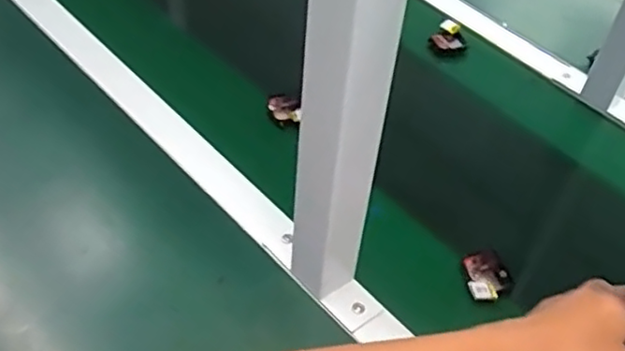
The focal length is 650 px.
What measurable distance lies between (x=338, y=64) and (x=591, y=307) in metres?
0.233

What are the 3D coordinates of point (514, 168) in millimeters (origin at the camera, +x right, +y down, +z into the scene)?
(255, -7, 809)

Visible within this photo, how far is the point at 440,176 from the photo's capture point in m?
0.806

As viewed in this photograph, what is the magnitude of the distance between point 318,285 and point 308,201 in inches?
3.25

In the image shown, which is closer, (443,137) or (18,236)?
(18,236)

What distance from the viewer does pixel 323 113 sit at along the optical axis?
0.415 meters

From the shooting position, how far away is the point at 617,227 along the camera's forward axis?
1.231 meters

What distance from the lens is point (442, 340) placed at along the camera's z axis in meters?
0.386

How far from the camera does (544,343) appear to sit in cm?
39.0

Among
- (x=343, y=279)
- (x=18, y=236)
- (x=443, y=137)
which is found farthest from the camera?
(x=443, y=137)

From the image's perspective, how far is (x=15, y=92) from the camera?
645mm

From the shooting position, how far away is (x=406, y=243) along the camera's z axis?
596 millimetres

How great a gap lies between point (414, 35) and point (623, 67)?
0.242 metres

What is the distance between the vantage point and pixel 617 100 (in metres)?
0.736

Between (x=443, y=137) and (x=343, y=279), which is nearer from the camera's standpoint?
(x=343, y=279)

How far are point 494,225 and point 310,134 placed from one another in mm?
451

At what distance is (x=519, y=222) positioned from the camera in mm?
816

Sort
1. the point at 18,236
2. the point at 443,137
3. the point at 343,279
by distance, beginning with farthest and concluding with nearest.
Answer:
the point at 443,137 → the point at 18,236 → the point at 343,279

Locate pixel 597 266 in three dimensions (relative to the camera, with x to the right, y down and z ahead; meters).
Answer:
(0.573, 0.183, 1.253)

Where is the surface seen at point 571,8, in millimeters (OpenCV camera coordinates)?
(420, -264, 1070)

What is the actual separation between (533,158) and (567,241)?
1.780 feet

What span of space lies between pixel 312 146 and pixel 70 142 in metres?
0.340
